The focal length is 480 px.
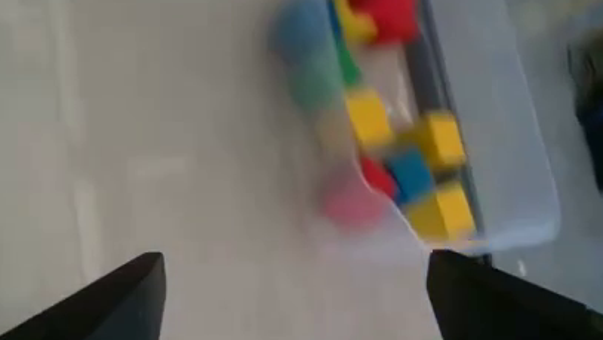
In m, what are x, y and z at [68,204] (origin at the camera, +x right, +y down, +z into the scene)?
(-0.109, 0.016, 0.214)

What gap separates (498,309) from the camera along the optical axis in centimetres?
8.5

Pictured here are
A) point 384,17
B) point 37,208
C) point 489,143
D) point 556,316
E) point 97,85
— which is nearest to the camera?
point 556,316

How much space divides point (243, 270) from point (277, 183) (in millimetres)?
59

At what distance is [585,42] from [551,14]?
0.817ft

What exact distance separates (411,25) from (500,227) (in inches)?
5.88

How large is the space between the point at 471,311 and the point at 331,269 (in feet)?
0.684

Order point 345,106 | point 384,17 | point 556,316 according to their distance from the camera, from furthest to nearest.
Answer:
1. point 384,17
2. point 345,106
3. point 556,316

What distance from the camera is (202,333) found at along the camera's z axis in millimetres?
236

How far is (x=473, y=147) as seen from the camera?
0.364 m

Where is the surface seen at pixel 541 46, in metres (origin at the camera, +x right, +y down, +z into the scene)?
(1.165, -0.596, 2.514)

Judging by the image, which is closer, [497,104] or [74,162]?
[74,162]

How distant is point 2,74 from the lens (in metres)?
0.212

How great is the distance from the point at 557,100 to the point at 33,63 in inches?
103.90

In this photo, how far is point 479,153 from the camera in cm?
35.9

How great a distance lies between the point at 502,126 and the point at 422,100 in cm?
6.8

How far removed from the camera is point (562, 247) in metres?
2.125

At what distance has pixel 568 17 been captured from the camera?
2808 millimetres

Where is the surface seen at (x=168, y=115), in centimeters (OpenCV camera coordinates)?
(-7.3, -3.0, 25.9)

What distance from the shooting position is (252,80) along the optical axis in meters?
0.301

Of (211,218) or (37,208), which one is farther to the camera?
(211,218)

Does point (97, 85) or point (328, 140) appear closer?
point (97, 85)

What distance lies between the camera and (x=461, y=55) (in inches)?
14.31
